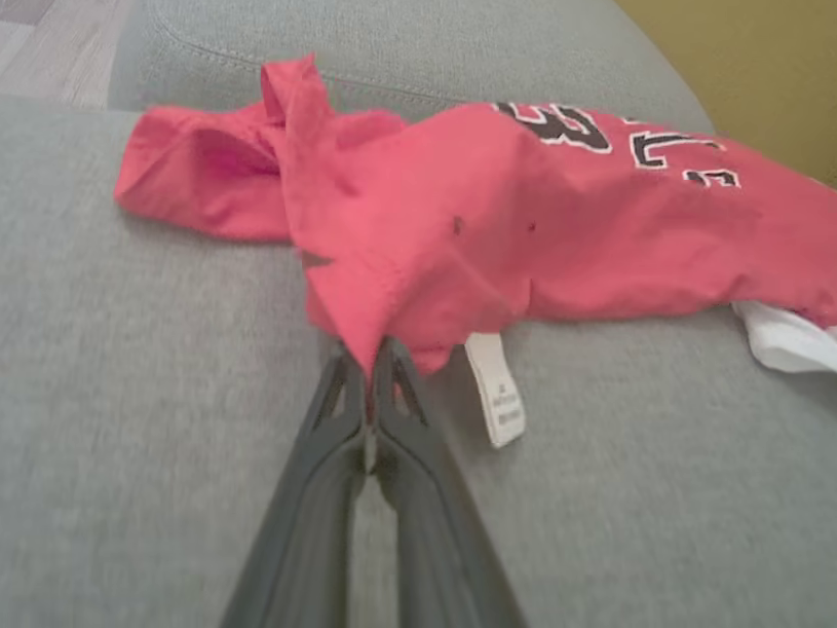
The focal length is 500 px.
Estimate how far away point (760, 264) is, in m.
0.218
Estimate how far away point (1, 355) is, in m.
0.131
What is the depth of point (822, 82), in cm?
44.0
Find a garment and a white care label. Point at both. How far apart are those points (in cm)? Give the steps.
Garment: at (490, 215), depth ~ 14.6 cm
White care label: at (495, 391), depth ~ 13.9 cm
Gap in the image plane ~ 5.0 cm
Depth gap = 14.6 - 13.9 = 0.7 cm
Total distance = sqrt(gap in the image plane**2 + depth gap**2) = sqrt(5.0**2 + 0.7**2) = 5.0 cm
